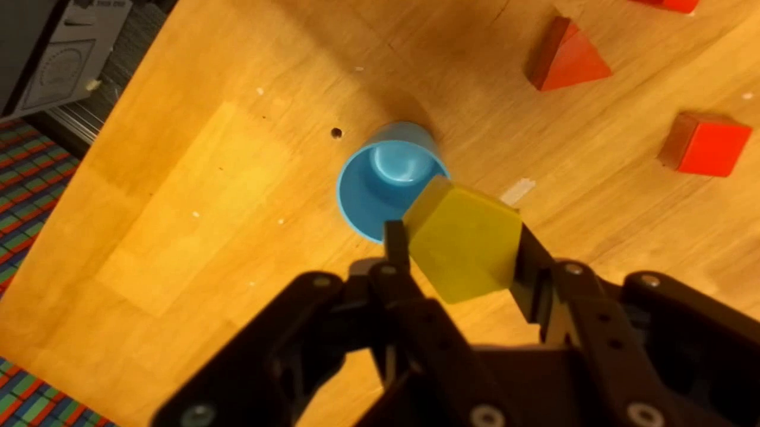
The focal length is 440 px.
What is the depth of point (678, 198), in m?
0.354
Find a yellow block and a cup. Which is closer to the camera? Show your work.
Yellow block: at (463, 226), depth ≈ 15.1 cm
Cup: at (389, 171), depth ≈ 36.7 cm
Compare the depths: 15.1 < 36.7
Answer: yellow block
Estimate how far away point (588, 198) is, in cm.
36.6
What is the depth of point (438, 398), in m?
0.073
